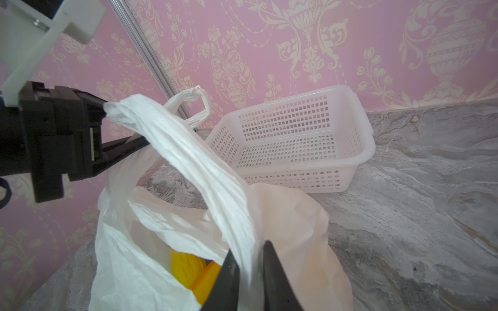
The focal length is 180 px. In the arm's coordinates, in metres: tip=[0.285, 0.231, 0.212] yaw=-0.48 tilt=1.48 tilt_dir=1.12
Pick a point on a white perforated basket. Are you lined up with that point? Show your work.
White perforated basket: pixel (296, 172)
Where the gripper would land, going straight down: (248, 251)
Offset right in the image ≈ 0.044 m
Offset up in the image ≈ 0.169 m
Image right, in the arm's axes = (cos(yaw), sin(yaw)) = (cos(-0.48), sin(-0.48)) = (0.887, -0.462)
Image up, in the arm's axes = (-sin(yaw), cos(yaw)) = (0.462, 0.887)
Move = offset right * image right + offset up * image up = 0.044 * (0.887, -0.462) + 0.169 * (0.462, 0.887) = (0.117, 0.130) m
Goal = tip + move = (0.285, 0.231) + (0.117, 0.130) = (0.402, 0.361) m
Length of the move = sqrt(0.117^2 + 0.130^2) = 0.175 m
Lined up (within 0.02 m)? 0.175 >= 0.02, so no
